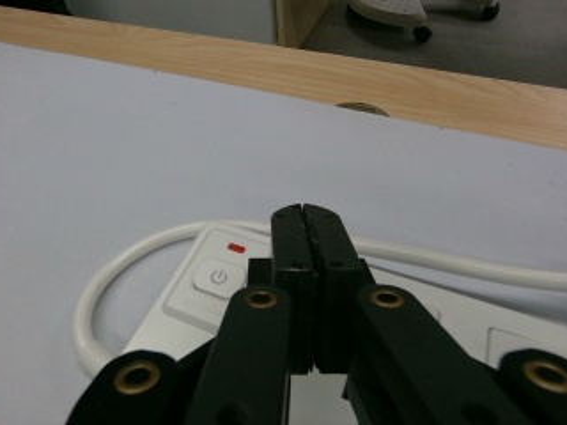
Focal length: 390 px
Input: Locate the power button and estimate the distance from the camera (cm).
Output: 217,277, 13.4 cm
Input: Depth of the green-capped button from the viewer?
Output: I can't spot any green-capped button.
Input: Tell me the distance between the camera and pixel 450,340.
Output: 6.1 cm.
Input: distance from camera to pixel 32,344?
Output: 14.9 cm.
